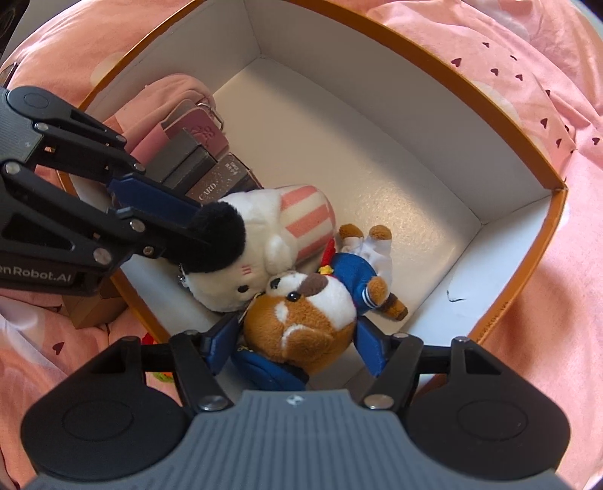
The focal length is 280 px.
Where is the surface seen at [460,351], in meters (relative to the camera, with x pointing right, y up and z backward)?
(0.053, -0.031, -0.077)

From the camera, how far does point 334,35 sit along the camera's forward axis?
16.2cm

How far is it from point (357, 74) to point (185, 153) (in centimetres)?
14.6

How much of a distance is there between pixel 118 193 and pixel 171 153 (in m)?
0.064

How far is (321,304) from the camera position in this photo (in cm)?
14.4

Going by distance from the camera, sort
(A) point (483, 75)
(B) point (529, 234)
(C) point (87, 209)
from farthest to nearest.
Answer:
(A) point (483, 75)
(B) point (529, 234)
(C) point (87, 209)

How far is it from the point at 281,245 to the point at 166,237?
0.233 feet

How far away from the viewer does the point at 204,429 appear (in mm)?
44

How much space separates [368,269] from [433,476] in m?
0.146

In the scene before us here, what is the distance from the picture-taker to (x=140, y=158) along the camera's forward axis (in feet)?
0.578

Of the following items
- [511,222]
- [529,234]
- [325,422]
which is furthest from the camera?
[511,222]

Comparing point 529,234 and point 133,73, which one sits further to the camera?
point 133,73

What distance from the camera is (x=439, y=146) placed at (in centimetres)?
18.9

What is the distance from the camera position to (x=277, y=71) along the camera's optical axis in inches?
10.00

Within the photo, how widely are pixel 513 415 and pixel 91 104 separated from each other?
282mm

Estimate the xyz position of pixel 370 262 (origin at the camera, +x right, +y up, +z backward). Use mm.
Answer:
(47, -5, -178)

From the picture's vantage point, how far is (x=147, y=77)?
0.178 meters

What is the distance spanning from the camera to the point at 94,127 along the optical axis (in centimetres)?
11.6

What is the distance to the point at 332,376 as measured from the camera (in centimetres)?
21.7

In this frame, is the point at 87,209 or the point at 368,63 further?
the point at 368,63

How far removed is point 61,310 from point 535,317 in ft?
1.344

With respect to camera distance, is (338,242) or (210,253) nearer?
(210,253)

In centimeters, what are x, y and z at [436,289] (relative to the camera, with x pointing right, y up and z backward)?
(11.5, -2.8, -21.3)
